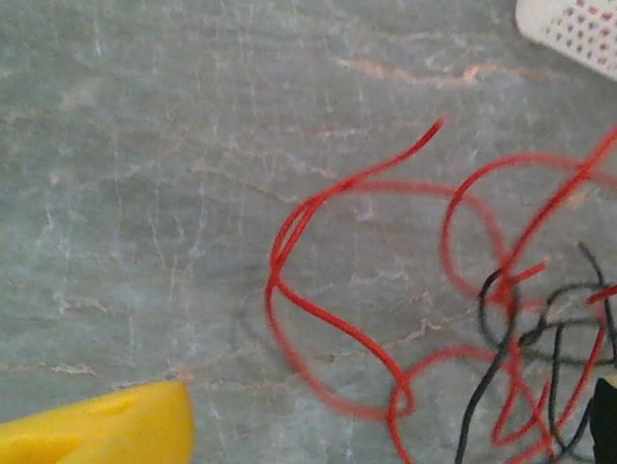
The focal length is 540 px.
the white basket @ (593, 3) depth value: 34.7 centimeters
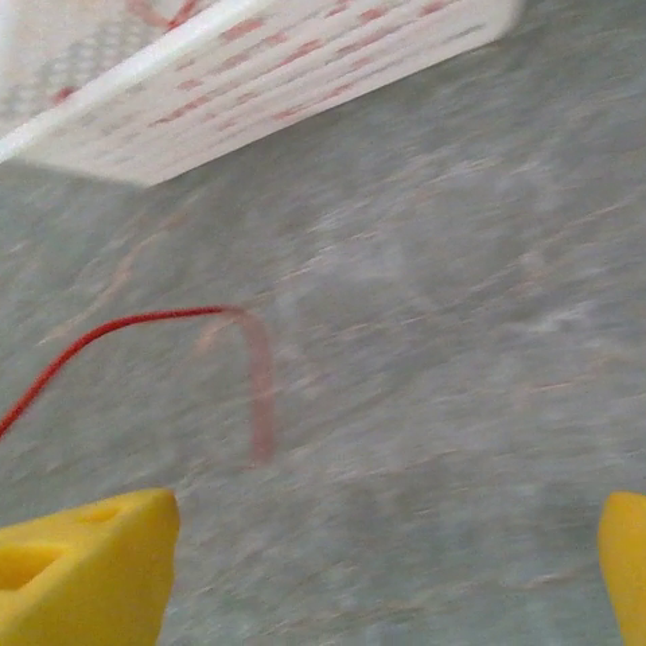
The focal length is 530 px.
the white basket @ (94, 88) depth value: 23.3 centimeters
